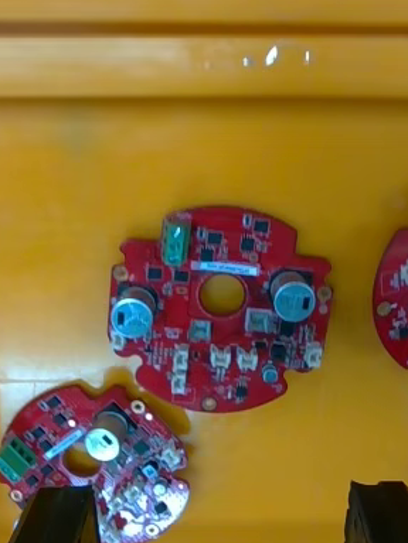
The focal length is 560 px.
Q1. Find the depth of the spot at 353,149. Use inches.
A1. 8.3 inches.

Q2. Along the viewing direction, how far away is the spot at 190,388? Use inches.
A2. 9.6 inches.

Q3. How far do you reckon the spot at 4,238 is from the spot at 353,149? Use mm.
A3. 145 millimetres.

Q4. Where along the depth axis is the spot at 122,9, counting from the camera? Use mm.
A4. 134 millimetres.

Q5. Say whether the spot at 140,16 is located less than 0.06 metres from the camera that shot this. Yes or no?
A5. No.

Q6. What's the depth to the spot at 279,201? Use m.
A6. 0.220 metres.

